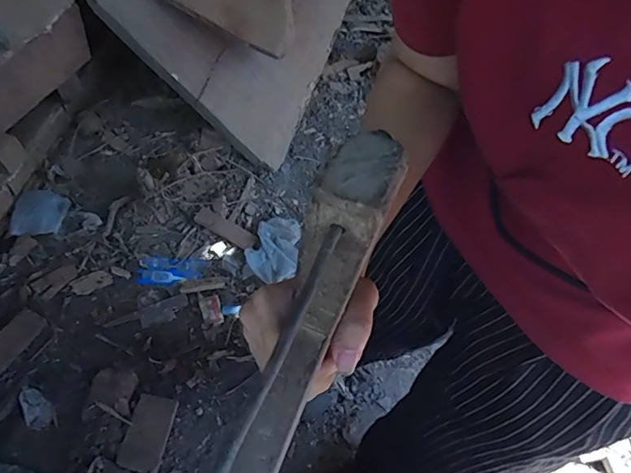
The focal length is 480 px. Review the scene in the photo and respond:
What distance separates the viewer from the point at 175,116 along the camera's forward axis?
5.420 feet

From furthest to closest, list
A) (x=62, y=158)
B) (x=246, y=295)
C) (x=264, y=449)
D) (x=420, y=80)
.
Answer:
(x=62, y=158), (x=246, y=295), (x=420, y=80), (x=264, y=449)

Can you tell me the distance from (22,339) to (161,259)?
1.332ft

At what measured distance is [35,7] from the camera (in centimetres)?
120.0

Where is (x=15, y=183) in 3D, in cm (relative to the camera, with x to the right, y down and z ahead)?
(-87.9, -15.4, 132.9)

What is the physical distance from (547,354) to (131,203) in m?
1.253

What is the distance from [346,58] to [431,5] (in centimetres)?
165.4

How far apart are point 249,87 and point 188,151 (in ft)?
0.968

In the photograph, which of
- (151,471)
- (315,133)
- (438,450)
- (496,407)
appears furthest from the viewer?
(315,133)

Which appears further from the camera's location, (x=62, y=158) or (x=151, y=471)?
(x=62, y=158)

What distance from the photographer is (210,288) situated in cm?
130.8

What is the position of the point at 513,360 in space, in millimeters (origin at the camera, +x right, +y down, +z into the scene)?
(189, 120, 474)

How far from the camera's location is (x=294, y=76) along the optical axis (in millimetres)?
1677

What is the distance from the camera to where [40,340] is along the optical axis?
1.163 meters

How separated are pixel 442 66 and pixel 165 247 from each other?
1.116m

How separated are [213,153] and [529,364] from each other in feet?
4.006

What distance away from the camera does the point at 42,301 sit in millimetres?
1217

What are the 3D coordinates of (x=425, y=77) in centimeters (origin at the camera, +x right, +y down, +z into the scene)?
(9.2, -13.5, 41.9)

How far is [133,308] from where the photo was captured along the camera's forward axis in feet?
4.079

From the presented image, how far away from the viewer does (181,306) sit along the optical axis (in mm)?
1267

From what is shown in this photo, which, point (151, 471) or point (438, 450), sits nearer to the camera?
point (438, 450)

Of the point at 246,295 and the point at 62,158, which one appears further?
the point at 62,158

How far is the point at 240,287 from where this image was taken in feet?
4.367
